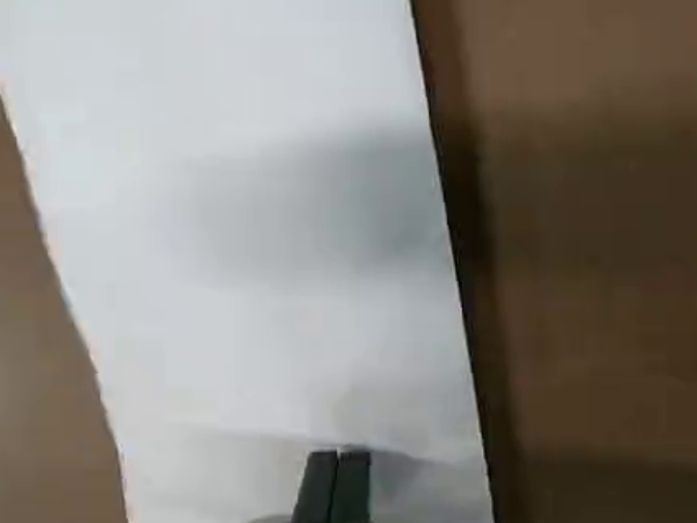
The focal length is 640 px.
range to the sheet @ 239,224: 17.6 centimetres
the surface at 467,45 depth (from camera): 12.4 centimetres
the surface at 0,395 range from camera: 35.3 centimetres
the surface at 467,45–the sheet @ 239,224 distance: 8.1 centimetres
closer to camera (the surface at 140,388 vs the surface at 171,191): the surface at 171,191
